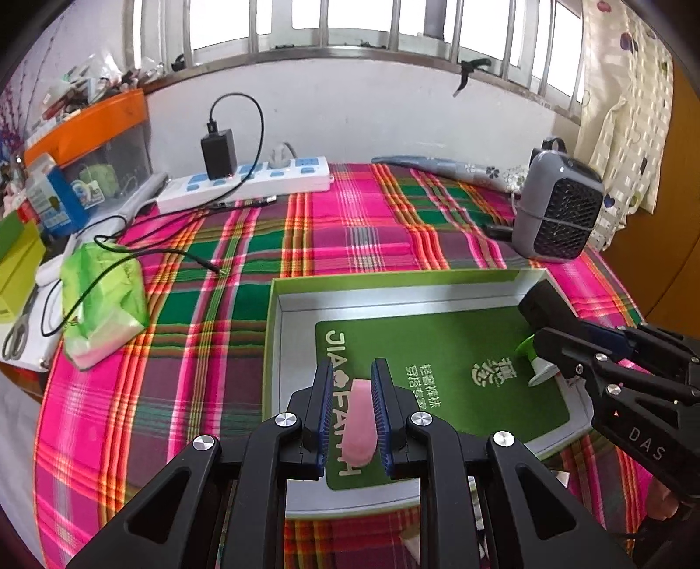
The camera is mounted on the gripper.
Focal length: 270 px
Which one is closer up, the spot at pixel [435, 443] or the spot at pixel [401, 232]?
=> spot at pixel [435, 443]
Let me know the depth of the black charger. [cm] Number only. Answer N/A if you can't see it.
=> 30.9
